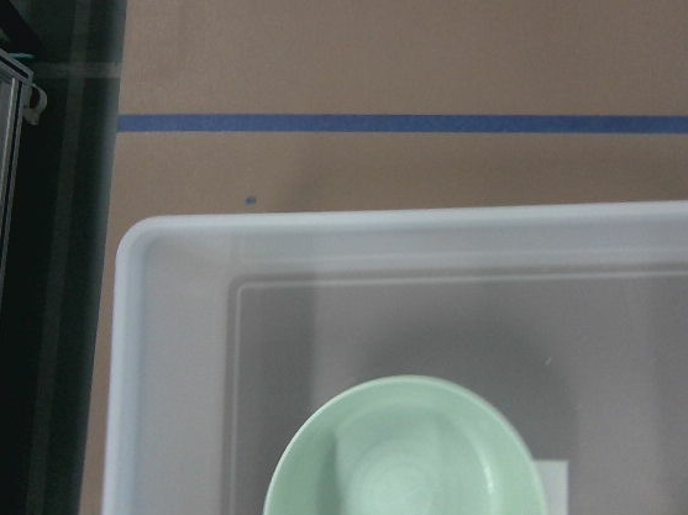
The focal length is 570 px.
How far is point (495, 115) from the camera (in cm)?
31.3
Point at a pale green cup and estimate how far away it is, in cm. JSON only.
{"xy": [410, 453], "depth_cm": 28.7}
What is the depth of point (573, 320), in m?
0.294
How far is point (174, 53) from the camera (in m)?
0.327
